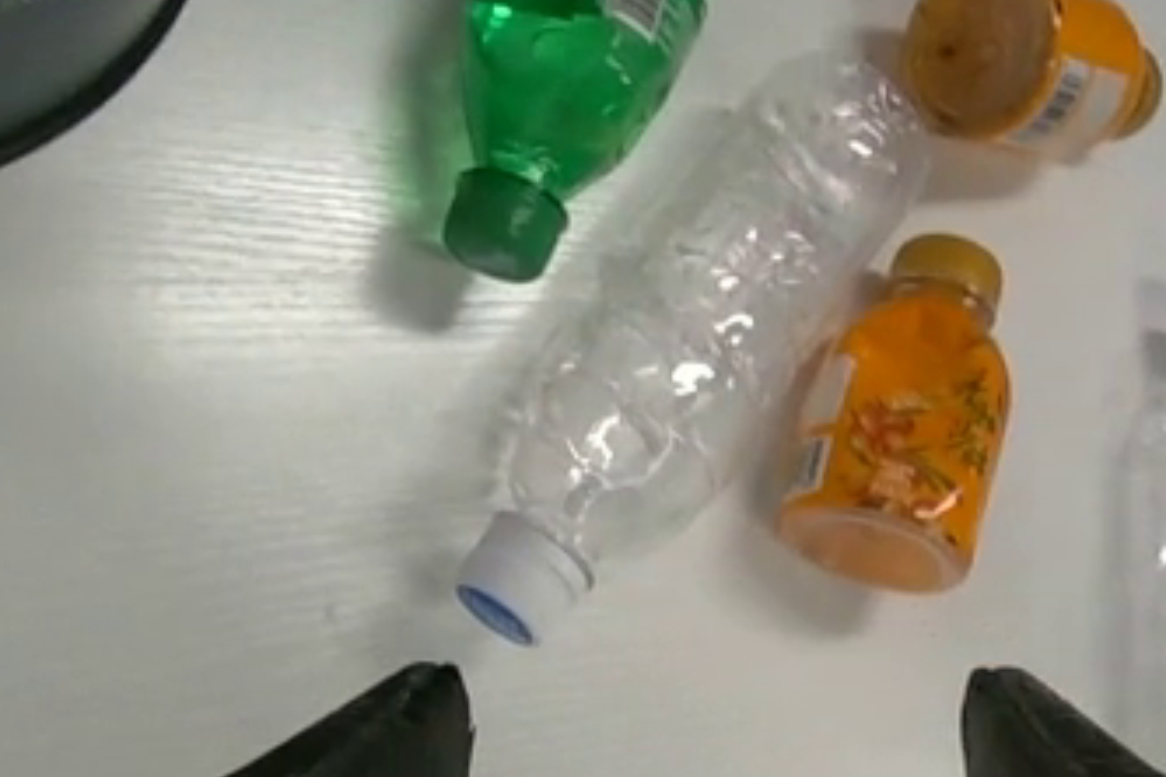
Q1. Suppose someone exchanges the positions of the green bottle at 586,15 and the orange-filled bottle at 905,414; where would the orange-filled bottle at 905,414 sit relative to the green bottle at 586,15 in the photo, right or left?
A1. left

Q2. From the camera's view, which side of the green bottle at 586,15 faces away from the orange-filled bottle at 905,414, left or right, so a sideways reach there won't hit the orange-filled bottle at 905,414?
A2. left

